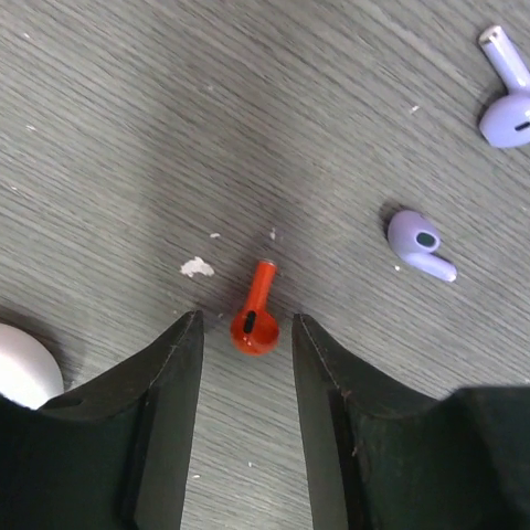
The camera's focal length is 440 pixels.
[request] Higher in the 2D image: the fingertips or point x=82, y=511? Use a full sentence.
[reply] In the 2D image, the fingertips appear higher than point x=82, y=511.
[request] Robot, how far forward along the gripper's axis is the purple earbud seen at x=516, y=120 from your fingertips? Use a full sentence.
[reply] To be level with the purple earbud seen at x=516, y=120, the gripper must still advance 2.5 centimeters.
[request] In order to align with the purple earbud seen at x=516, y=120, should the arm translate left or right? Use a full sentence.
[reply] The purple earbud seen at x=516, y=120 lies to the gripper's right.
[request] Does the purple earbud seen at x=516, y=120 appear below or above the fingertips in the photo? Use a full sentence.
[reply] The purple earbud seen at x=516, y=120 appears above the fingertips in the photo.
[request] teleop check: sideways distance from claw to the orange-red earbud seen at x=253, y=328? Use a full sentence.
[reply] The lateral move that lines the hand up with the orange-red earbud seen at x=253, y=328 is 0.2 centimeters to the right.
